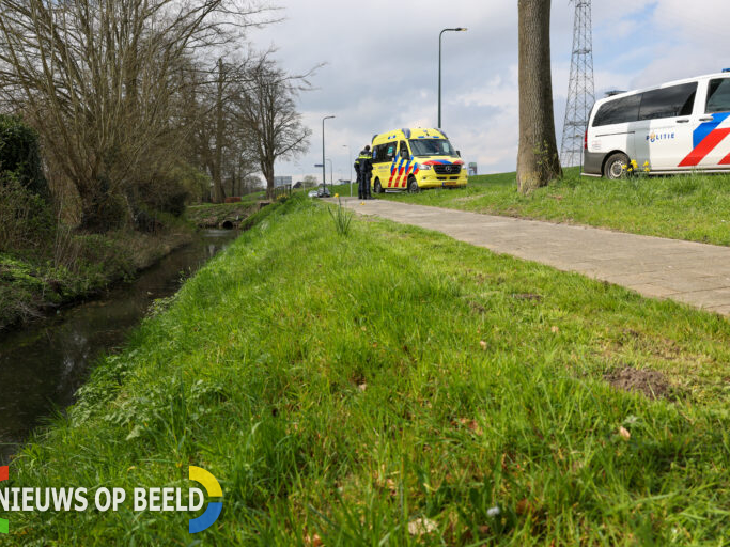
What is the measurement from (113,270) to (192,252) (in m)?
6.84

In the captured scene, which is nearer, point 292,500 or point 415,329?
point 292,500

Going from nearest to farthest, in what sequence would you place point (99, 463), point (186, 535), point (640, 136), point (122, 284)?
point (186, 535) → point (99, 463) → point (640, 136) → point (122, 284)

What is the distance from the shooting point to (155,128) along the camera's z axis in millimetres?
15869

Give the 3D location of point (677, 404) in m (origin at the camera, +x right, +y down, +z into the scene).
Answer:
(1.25, 0.52, 1.92)

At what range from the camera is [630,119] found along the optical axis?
10.9 metres

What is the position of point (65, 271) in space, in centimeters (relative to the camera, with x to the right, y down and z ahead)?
(-656, -3, 1068)

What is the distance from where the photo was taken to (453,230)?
315 inches

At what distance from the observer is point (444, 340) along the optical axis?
273 centimetres

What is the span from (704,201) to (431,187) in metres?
12.5

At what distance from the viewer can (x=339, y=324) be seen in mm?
3344

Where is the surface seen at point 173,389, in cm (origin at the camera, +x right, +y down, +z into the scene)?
(-118, 72, 300)

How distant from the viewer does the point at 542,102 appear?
11.2 m

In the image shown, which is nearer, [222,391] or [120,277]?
[222,391]

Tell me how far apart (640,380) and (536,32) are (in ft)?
36.0

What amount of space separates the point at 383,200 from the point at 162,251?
8.64 m

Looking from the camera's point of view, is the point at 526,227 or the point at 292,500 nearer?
the point at 292,500

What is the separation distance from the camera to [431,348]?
8.72ft

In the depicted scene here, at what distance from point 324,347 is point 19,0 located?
14791mm

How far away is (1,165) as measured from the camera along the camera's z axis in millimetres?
10813

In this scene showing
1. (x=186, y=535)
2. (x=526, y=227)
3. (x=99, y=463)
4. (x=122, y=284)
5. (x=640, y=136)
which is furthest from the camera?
(x=122, y=284)

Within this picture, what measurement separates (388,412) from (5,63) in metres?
16.2

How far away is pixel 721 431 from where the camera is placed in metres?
1.70
